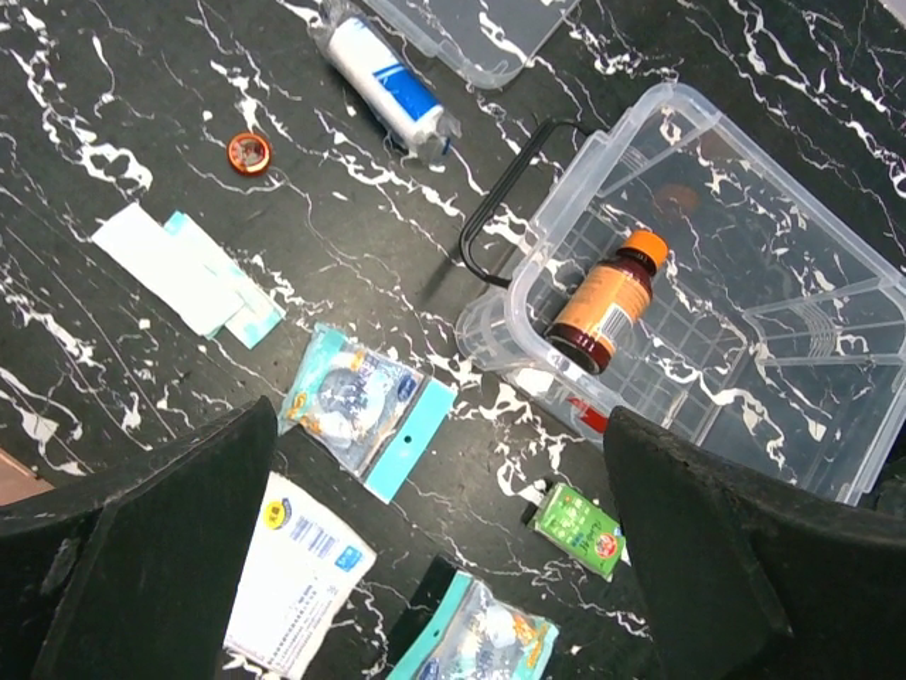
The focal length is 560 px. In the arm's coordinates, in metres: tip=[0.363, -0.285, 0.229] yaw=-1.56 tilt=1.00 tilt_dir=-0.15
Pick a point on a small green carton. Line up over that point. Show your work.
Small green carton: at (568, 517)
Going straight down, the gripper lands at: (361, 408)
Error right in the image ≈ 0.133 m
Error up in the image ≈ -0.068 m
Image right, in the arm's axes = (cos(yaw), sin(yaw)) = (cos(-1.56), sin(-1.56)) = (0.011, -1.000)
Image up, in the arm's axes = (-sin(yaw), cos(yaw)) = (1.000, 0.011)
Move = error right × image right + error up × image up = 0.133 × (0.011, -1.000) + (-0.068) × (1.000, 0.011) = (-0.067, -0.134) m
Goal = tip + move = (0.363, -0.285) + (-0.067, -0.134) = (0.296, -0.419) m
Length of the move = √((-0.067)² + (-0.134)²) = 0.150 m
Lined up already (within 0.02 m)? 0.150 ≥ 0.02, so no
